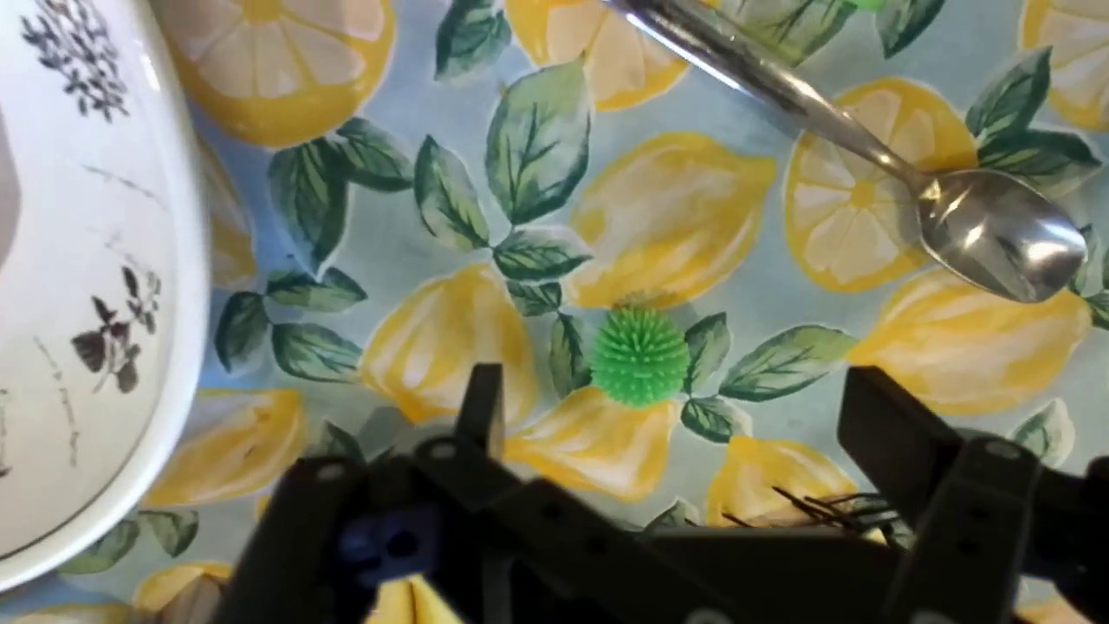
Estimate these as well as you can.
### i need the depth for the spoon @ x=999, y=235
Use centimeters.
The camera is separated from the spoon @ x=999, y=235 by 22.8 cm.

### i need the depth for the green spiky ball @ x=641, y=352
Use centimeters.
The camera is separated from the green spiky ball @ x=641, y=352 by 24.7 cm.

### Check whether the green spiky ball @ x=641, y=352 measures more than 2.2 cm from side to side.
yes

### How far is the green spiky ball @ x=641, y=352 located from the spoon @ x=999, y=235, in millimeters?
In the real scene, the green spiky ball @ x=641, y=352 and the spoon @ x=999, y=235 are separated by 134 mm, point to point.

